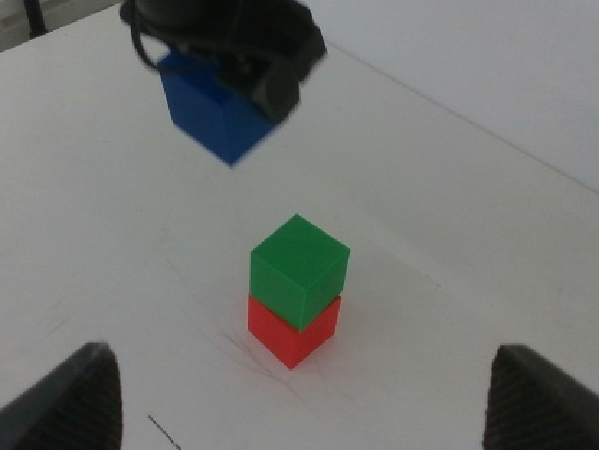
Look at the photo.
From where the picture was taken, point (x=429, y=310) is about 55.1 cm away.
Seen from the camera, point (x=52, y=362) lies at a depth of 49.3 cm.
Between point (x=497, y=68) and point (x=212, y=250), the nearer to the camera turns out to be point (x=212, y=250).
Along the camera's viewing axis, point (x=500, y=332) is 54.3 cm out.
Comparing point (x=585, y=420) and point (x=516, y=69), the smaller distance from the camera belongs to point (x=585, y=420).
